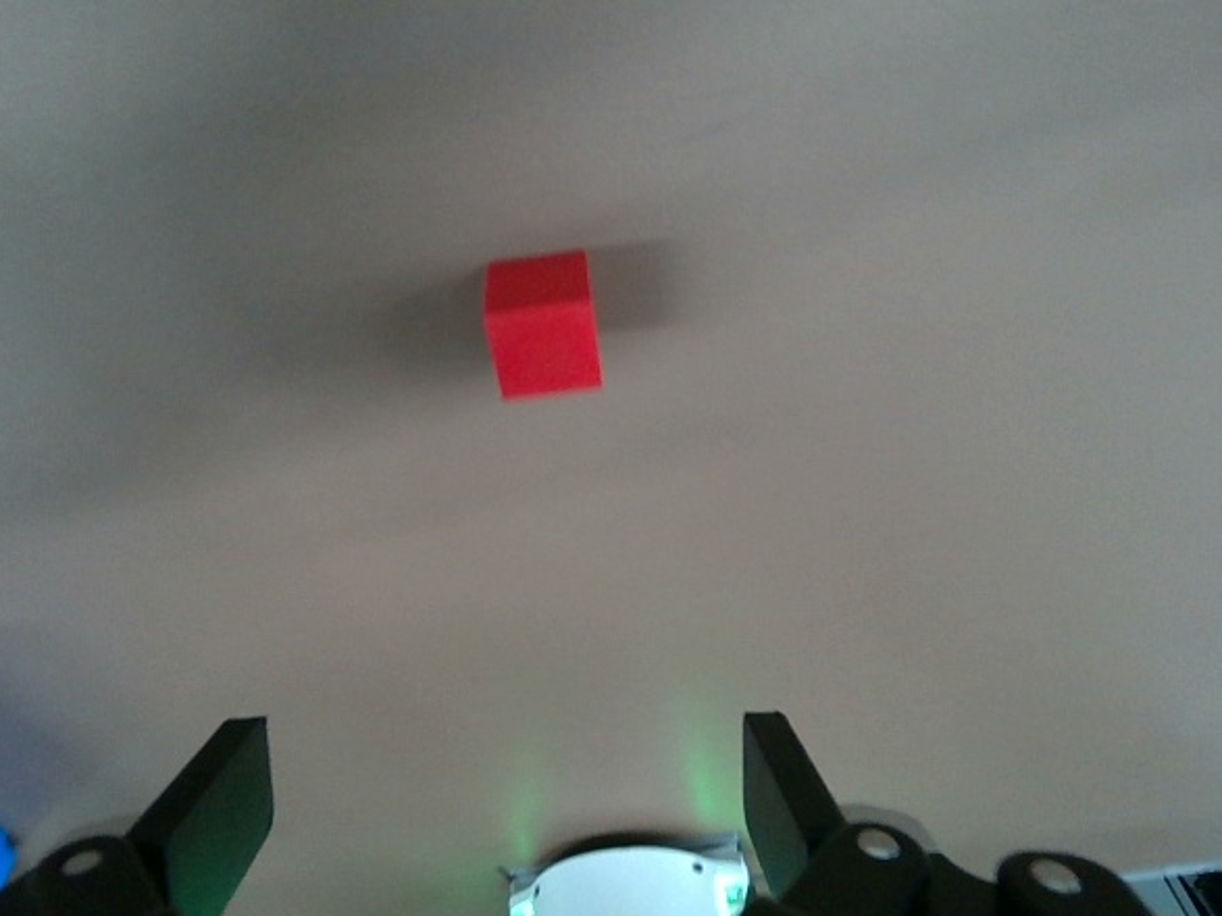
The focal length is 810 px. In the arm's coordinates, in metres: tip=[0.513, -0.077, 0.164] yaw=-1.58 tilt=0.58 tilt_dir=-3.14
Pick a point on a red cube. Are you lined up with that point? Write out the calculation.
Red cube: at (540, 298)
Going straight down, the gripper lands at: (520, 350)
Offset right in the picture ~ 0.007 m
Offset up in the picture ~ 0.015 m
Picture right, in the arm's axes = (cos(yaw), sin(yaw)) = (cos(-1.58), sin(-1.58)) = (-0.009, -1.000)
Picture up, in the arm's axes = (-sin(yaw), cos(yaw)) = (1.000, -0.009)
Move = offset right * picture right + offset up * picture up = 0.007 * (-0.009, -1.000) + 0.015 * (1.000, -0.009) = (0.015, -0.007) m
New position = tip + move = (0.513, -0.077) + (0.015, -0.007) = (0.528, -0.084) m
Distance to move = sqrt(0.015**2 + (-0.007)**2) = 0.017 m
Lined up (within 0.02 m)? 0.017 < 0.02, so yes
